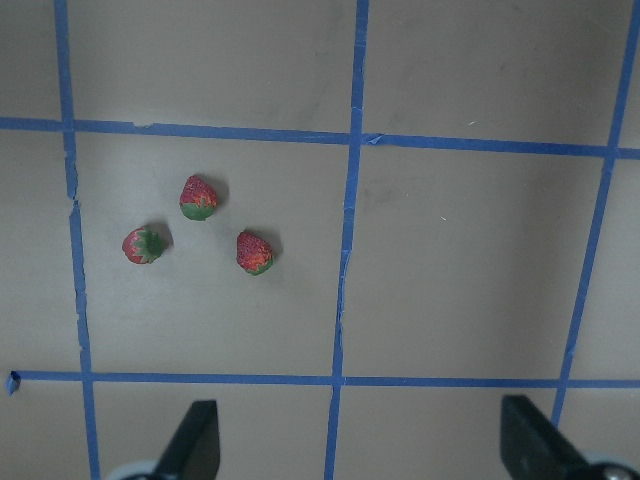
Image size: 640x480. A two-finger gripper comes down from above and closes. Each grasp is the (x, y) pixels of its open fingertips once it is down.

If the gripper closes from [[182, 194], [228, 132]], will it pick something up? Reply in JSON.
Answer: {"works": false, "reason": "finger_hits_object"}

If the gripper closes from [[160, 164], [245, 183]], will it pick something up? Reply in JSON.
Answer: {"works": false, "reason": "slips"}

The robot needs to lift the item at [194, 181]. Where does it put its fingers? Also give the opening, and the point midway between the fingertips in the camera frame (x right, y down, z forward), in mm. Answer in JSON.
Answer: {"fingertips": [[177, 170], [222, 221]], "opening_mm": 57, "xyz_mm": [-105, -39, 402]}

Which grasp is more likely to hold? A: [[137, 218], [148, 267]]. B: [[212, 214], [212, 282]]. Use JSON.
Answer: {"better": "A", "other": "misses"}

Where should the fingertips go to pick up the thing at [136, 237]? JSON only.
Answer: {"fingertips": [[125, 220], [167, 265]]}

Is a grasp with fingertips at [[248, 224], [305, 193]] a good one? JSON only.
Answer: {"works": false, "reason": "misses"}

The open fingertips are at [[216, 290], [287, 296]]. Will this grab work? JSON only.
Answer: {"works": false, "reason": "misses"}

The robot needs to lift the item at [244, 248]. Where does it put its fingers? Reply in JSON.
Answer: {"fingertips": [[224, 242], [285, 259]]}

